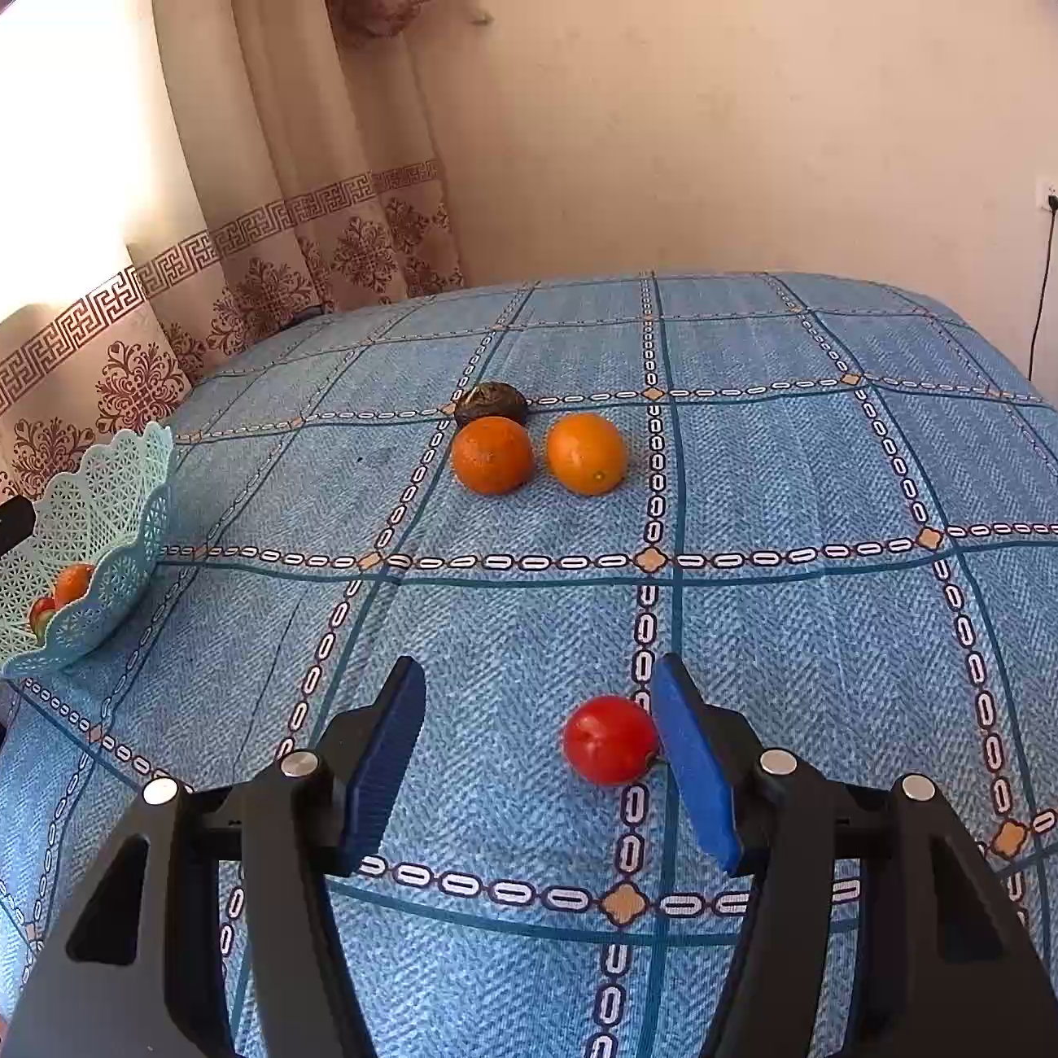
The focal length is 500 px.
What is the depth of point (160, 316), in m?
0.457
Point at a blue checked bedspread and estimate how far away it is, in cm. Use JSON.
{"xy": [882, 556], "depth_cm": 17.0}
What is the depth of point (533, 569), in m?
0.207
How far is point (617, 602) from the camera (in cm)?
18.5
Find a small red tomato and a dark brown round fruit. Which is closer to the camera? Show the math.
Small red tomato: pixel (611, 740), depth ≈ 12.9 cm
Dark brown round fruit: pixel (489, 398), depth ≈ 27.3 cm
Depths: 12.9 < 27.3
Closer: small red tomato
